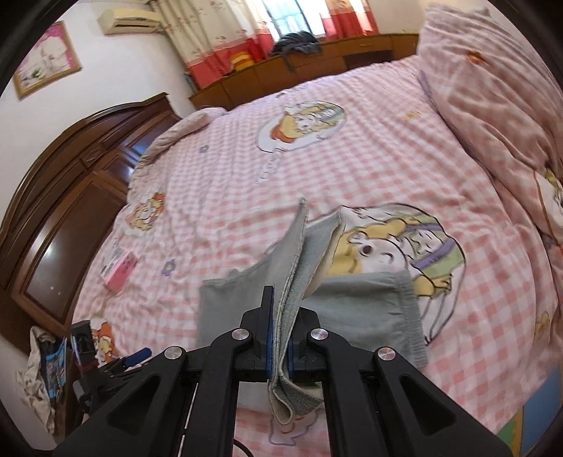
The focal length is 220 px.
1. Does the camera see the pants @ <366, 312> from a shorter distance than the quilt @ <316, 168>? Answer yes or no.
Yes.
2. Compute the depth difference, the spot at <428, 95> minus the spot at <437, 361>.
About 10.6 inches.
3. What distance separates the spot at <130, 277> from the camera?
About 19.7 inches.
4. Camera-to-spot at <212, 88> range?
About 72.9 inches.
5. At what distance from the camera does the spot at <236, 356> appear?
About 2.8 inches.
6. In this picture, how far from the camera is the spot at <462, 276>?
About 8.6 inches.
